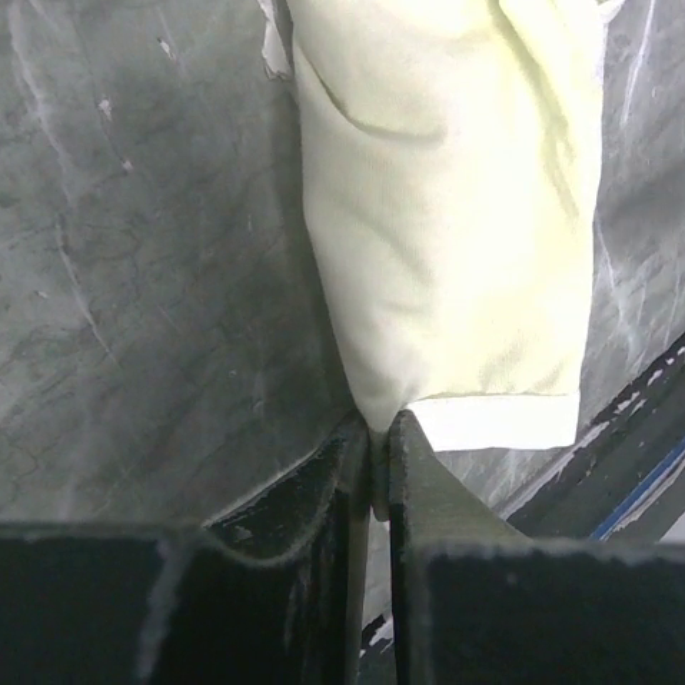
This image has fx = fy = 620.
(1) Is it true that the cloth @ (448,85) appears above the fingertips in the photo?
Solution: Yes.
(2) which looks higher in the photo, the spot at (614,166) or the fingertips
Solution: In the photo, the spot at (614,166) appears higher than the fingertips.
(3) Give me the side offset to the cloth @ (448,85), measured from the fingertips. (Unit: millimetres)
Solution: Maybe 13 millimetres right.
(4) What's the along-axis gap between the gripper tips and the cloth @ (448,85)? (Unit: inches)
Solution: 1.1 inches.
